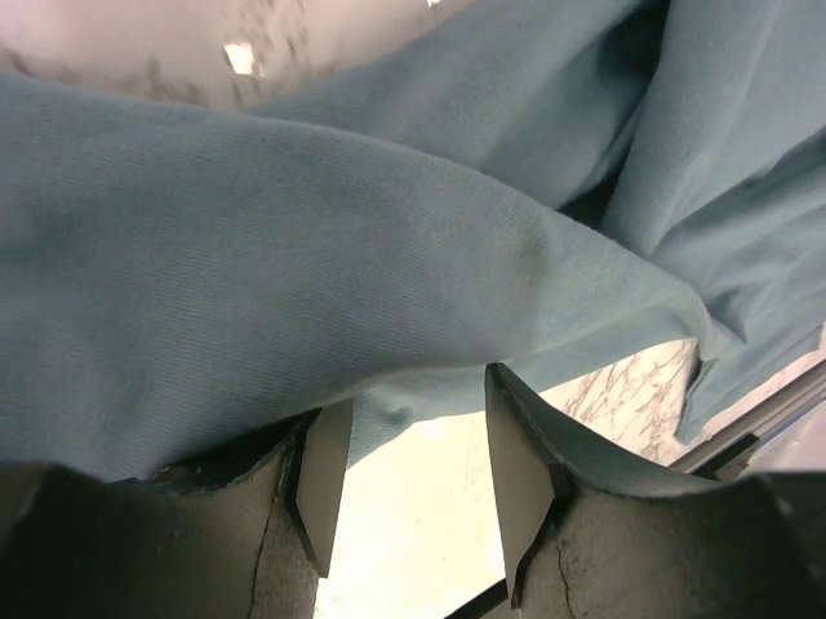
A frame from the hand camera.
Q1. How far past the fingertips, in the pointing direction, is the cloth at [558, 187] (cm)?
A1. roughly 4.7 cm

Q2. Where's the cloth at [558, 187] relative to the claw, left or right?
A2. right

